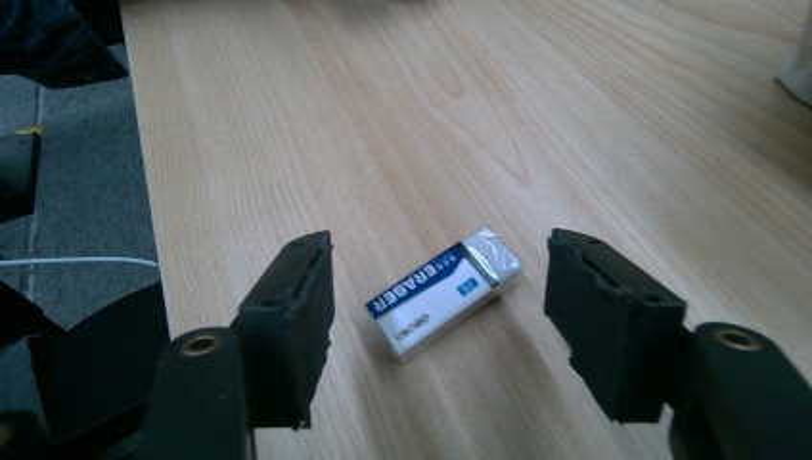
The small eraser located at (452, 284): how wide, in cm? 1.8 cm
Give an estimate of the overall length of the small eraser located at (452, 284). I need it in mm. 41 mm
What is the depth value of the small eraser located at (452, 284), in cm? 11.4 cm
